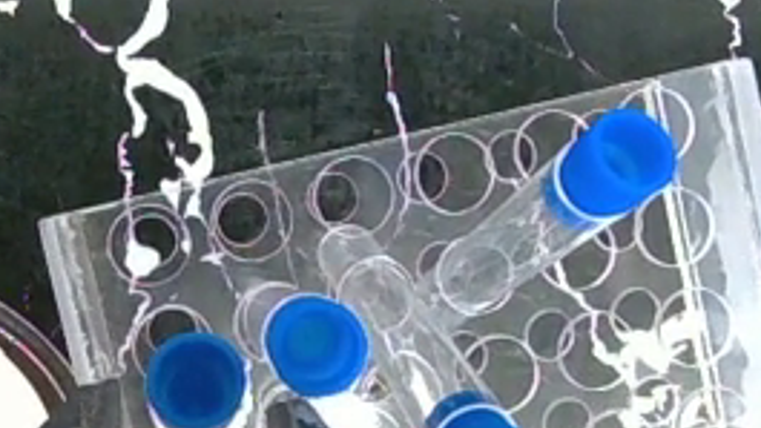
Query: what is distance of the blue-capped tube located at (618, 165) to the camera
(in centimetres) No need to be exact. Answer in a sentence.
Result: The estimated depth of the blue-capped tube located at (618, 165) from the camera is 15 centimeters.
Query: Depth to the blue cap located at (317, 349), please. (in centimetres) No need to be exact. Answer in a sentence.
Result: The blue cap located at (317, 349) is at a depth of 15 centimeters.
